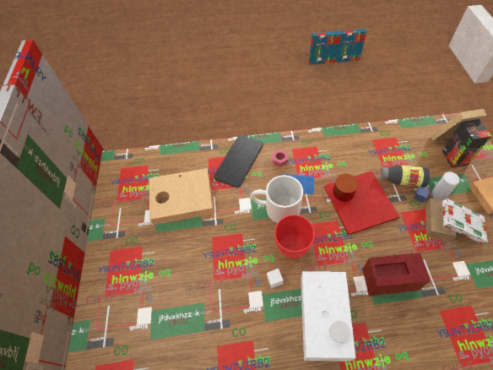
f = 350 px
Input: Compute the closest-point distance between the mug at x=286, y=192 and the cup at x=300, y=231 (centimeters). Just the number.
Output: 1.5
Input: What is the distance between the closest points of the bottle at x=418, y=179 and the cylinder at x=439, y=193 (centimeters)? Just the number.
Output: 1.8
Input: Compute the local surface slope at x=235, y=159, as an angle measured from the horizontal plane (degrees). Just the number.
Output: 0
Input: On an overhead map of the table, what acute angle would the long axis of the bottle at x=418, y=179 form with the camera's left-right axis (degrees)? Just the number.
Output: 9
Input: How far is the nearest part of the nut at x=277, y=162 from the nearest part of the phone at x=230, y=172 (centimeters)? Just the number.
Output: 3.9
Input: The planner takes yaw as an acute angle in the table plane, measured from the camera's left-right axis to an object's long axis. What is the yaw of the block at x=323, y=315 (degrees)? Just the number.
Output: 87
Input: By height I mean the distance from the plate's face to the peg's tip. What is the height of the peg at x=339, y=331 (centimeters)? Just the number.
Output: 0.6
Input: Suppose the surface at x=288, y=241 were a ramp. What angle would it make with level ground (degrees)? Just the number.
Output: 1
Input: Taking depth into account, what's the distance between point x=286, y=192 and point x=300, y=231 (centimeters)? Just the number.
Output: 10.8
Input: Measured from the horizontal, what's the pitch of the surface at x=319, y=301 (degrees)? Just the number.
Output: 0
